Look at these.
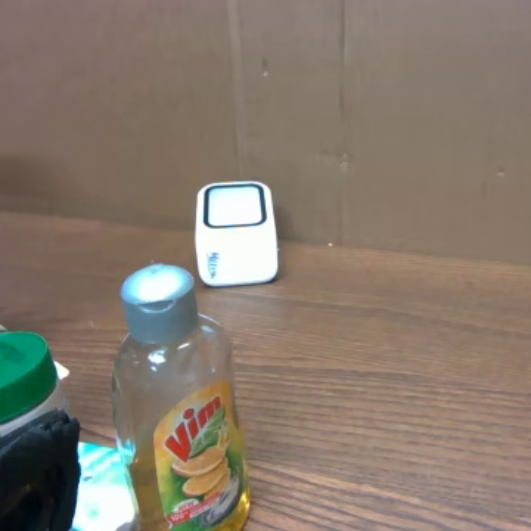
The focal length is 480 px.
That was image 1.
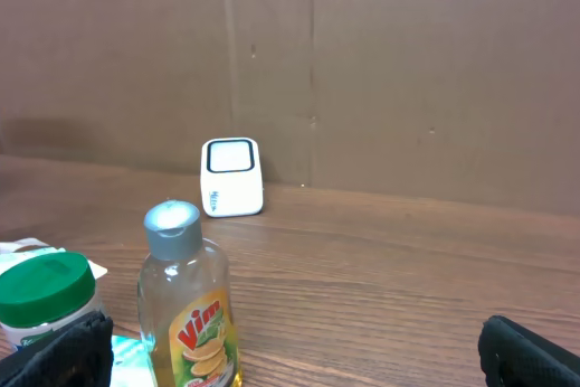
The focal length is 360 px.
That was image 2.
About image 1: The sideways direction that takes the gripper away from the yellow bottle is right.
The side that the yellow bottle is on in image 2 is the left.
